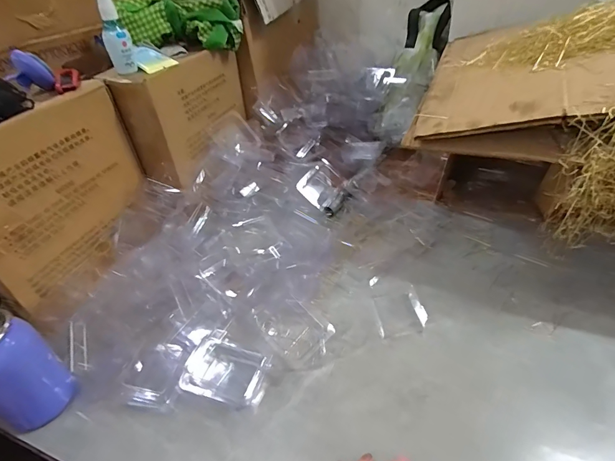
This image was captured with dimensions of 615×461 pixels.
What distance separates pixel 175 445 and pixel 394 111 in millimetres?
792

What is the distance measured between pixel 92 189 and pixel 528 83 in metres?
0.657

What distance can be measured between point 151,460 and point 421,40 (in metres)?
0.929

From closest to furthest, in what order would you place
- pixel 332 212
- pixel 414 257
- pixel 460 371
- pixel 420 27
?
pixel 460 371, pixel 414 257, pixel 332 212, pixel 420 27

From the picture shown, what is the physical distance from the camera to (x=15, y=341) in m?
0.388

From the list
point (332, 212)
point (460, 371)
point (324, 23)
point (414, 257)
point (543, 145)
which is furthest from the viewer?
point (324, 23)

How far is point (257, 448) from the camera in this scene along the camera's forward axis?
38.6 cm

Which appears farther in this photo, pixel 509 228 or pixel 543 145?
pixel 509 228

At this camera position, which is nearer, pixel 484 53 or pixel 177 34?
pixel 484 53

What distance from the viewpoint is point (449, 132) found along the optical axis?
1.628 ft

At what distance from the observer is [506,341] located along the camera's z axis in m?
0.464

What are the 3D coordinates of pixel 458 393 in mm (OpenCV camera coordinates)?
(170, 184, 416)

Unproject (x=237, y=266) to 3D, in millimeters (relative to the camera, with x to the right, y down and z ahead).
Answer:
(-109, 57, 577)

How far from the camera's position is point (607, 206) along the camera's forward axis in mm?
435

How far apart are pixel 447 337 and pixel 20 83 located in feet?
2.247

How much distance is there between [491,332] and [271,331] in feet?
0.938

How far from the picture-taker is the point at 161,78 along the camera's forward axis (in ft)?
1.965

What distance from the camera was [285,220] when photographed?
60.5cm

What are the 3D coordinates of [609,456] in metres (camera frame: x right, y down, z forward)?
(0.286, 0.215, 0.350)

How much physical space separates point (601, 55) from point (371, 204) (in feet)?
1.273

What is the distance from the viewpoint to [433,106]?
564 millimetres

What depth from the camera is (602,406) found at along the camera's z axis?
1.281ft
